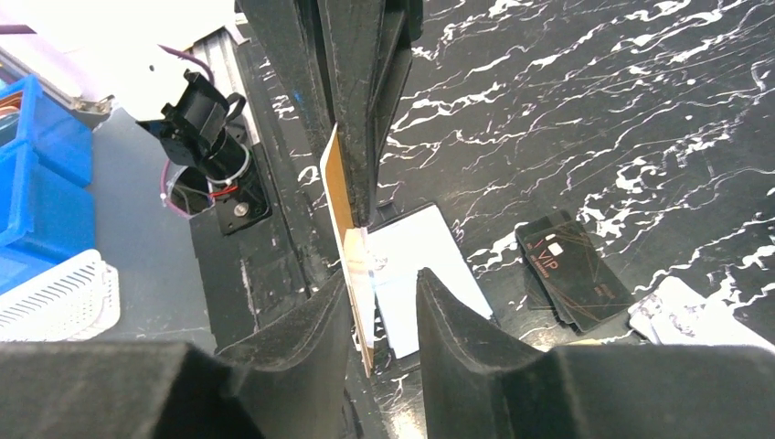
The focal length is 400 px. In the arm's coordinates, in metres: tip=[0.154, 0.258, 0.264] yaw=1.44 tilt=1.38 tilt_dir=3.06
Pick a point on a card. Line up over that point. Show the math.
Card: pixel (582, 283)
Spot straight below the gripper: (454, 371)
Gap right in the picture ≈ 0.122 m
Gap up in the picture ≈ 0.065 m
Picture right, in the arm's axes = (cos(yaw), sin(yaw)) = (cos(1.44), sin(1.44)) = (0.130, 0.991)
Picture up, in the arm's axes = (-sin(yaw), cos(yaw)) = (-0.991, 0.130)
Move = gap right × picture right + gap up × picture up = 0.122 × (0.130, 0.991) + 0.065 × (-0.991, 0.130) = (-0.049, 0.129) m
Target = tip + move = (0.154, 0.258) + (-0.049, 0.129) = (0.105, 0.387) m
Length of the move = √((-0.049)² + 0.129²) = 0.138 m
Lined up before moving (within 0.02 m)? 0.138 ≥ 0.02, so no
